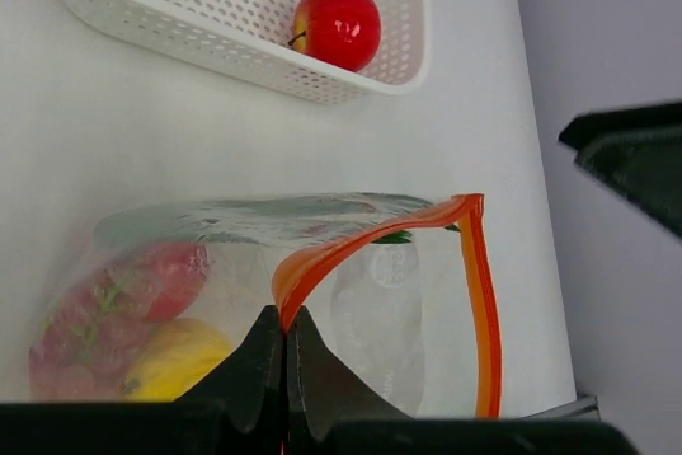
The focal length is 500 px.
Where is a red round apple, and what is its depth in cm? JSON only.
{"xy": [337, 26], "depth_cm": 43.7}
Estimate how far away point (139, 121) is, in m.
0.382
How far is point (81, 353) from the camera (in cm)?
30.4
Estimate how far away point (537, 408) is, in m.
0.643
